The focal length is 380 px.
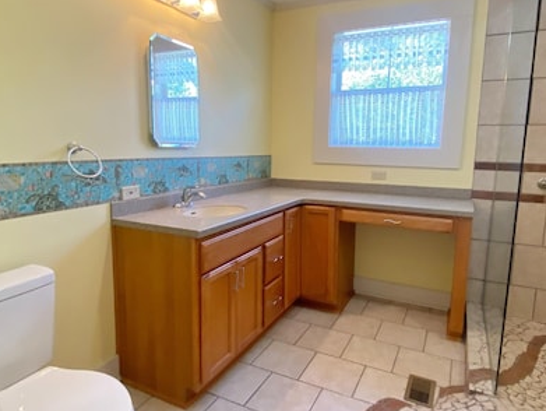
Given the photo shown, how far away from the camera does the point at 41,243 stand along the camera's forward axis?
1.59 meters

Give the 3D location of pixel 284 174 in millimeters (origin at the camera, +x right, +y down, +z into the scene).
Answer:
(100, -277, 3291)

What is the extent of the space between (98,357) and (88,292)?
0.35 metres

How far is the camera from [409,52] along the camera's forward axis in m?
2.69

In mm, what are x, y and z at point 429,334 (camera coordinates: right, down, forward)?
(1029, 845, 2470)

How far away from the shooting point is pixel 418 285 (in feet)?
9.50

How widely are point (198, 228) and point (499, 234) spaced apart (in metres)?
1.84

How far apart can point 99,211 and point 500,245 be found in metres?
2.23

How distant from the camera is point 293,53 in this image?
309 centimetres

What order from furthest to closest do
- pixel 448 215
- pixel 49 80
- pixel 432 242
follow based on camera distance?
pixel 432 242, pixel 448 215, pixel 49 80

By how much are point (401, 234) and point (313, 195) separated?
0.75 m

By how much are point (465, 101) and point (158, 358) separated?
249 centimetres

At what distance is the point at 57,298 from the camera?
1.68m

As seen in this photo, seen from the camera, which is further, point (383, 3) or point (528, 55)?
point (383, 3)

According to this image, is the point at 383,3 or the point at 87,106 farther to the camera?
the point at 383,3

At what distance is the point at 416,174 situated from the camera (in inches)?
110

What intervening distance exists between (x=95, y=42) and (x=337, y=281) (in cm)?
206

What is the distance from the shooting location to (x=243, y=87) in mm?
2835

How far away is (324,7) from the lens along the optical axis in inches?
115

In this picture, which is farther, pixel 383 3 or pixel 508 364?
pixel 383 3

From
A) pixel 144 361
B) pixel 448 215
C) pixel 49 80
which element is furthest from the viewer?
pixel 448 215

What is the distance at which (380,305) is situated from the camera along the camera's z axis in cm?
294

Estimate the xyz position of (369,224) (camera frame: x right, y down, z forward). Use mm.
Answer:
(719, 137, 2798)
